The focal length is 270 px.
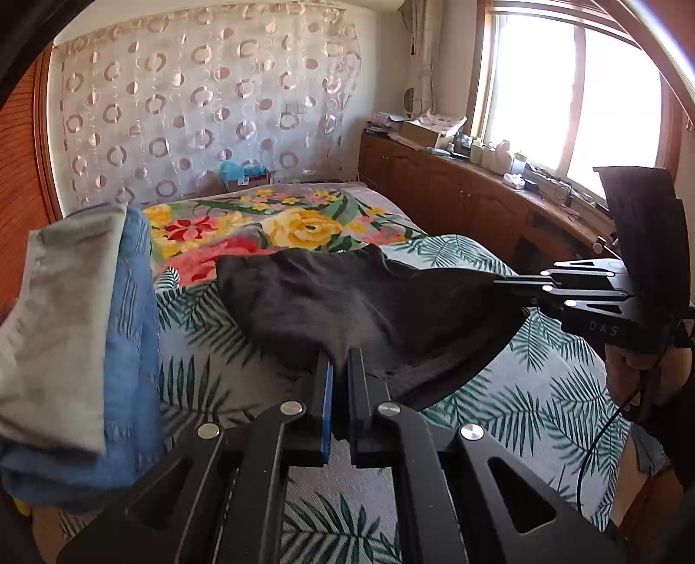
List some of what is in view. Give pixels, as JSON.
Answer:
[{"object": "dark pants", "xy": [369, 304]}]

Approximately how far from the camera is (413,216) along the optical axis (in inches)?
67.94

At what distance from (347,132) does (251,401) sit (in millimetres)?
2137

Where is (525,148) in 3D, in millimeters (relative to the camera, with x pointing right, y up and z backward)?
(1200, 938, -1251)

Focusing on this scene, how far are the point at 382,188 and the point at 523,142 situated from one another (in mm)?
1122

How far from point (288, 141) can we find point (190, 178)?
749 millimetres

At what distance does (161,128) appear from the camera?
3.935ft

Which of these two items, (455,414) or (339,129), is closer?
(455,414)

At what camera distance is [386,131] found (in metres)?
1.732

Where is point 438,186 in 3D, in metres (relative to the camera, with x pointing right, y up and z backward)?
(0.590, 0.643, -1.466)

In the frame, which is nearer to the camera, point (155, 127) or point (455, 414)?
point (455, 414)

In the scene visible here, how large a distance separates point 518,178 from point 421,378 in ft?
4.928

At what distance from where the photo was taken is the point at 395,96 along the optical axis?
1783mm

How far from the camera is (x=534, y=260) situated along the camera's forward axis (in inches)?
45.75

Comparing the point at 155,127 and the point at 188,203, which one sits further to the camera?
the point at 155,127

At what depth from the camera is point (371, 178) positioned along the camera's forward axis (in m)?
1.993

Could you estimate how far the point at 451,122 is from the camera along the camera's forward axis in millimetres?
1480

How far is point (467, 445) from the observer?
0.188 feet
